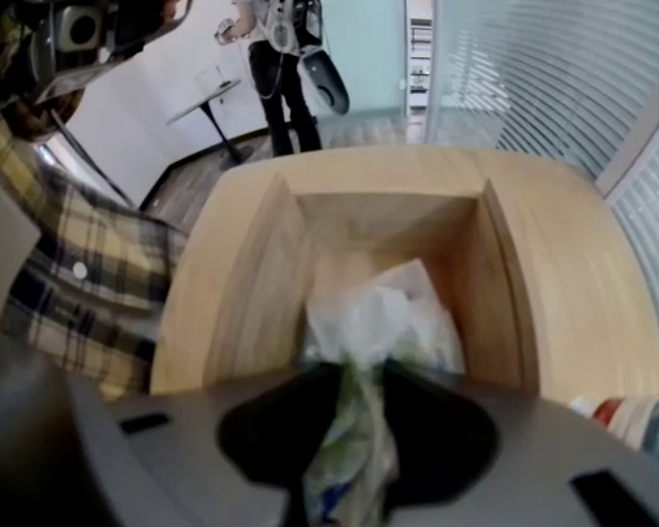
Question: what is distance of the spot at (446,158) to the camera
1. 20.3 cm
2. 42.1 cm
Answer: 1.

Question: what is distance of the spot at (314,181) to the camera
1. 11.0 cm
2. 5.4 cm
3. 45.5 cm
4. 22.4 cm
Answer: 4.

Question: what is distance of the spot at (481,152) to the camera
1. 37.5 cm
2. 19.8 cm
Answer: 2.

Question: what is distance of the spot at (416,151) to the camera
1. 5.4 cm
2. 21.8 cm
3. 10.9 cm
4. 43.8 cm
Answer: 2.

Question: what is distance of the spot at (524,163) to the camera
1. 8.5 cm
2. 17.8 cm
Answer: 2.

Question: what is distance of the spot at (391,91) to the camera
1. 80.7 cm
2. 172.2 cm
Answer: 2.

